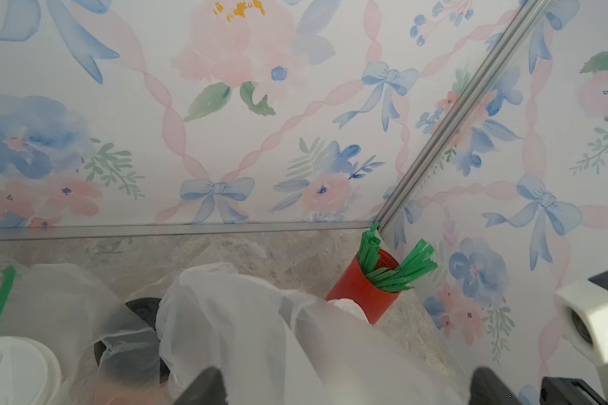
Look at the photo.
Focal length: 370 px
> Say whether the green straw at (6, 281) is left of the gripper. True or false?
True.
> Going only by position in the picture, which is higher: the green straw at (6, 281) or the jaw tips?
The green straw at (6, 281).
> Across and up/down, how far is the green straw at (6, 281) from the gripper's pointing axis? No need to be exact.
12 in left; 5 in down.
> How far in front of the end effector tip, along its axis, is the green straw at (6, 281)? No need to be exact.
Roughly 7 in.
